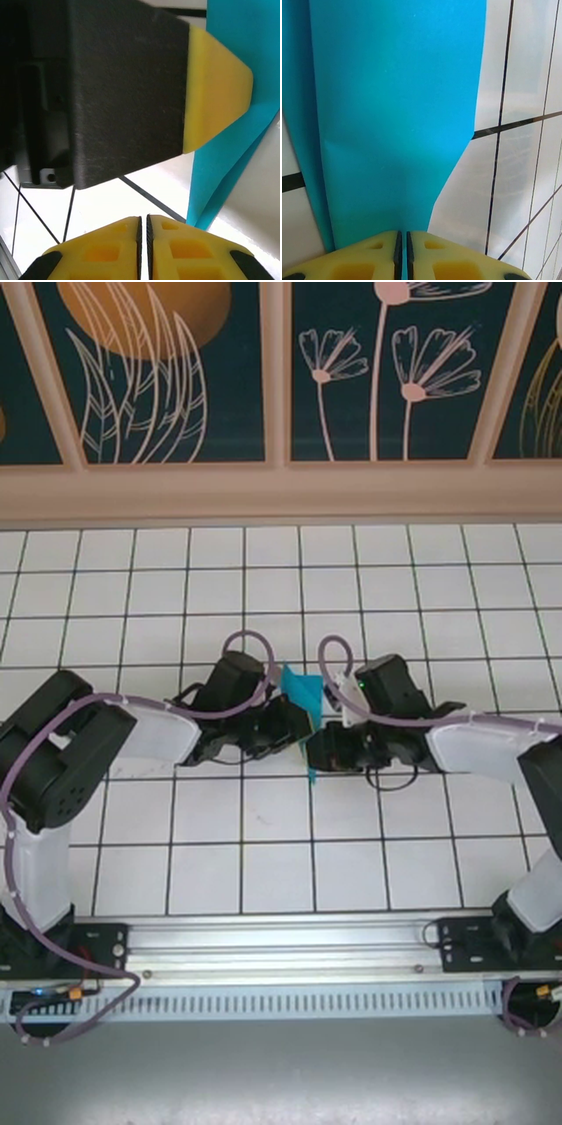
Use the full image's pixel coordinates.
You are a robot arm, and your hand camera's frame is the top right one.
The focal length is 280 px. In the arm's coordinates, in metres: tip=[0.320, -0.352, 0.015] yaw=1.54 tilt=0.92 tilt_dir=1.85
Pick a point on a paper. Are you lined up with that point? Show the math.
Paper: at (395, 99)
Spot straight below the gripper: (386, 234)
Gap right in the image ≈ 0.000 m
Gap up in the image ≈ 0.048 m
Image right, in the arm's axes = (cos(yaw), sin(yaw)) = (cos(1.54), sin(1.54)) = (0.031, 1.000)
Image up, in the arm's axes = (-sin(yaw), cos(yaw)) = (-1.000, 0.031)
Move = gap right * image right + gap up * image up = 0.000 * (0.031, 1.000) + 0.048 * (-1.000, 0.031) = (-0.048, 0.001) m
Target = tip + move = (0.320, -0.352) + (-0.048, 0.001) = (0.272, -0.351) m
Length of the move = sqrt((-0.048)^2 + 0.001^2) = 0.048 m
Lined up (within 0.02 m)? 0.048 >= 0.02, so no
